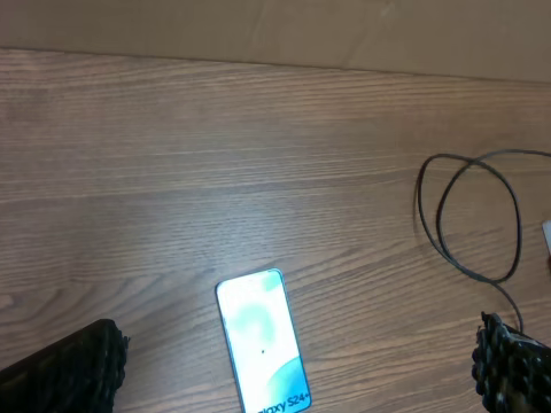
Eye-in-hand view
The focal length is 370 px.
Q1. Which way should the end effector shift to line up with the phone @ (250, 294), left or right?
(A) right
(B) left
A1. B

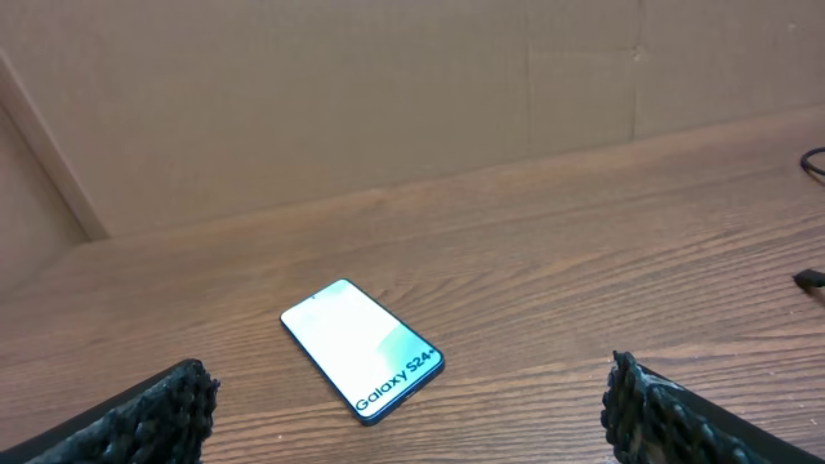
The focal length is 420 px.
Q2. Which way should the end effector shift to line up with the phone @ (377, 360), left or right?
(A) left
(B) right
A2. A

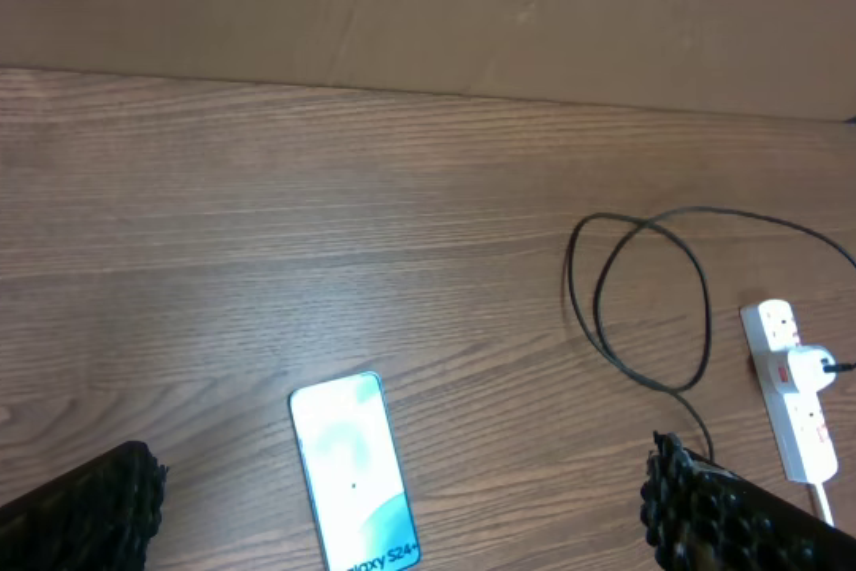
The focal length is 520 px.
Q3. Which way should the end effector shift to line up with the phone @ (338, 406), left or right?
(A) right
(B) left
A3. B

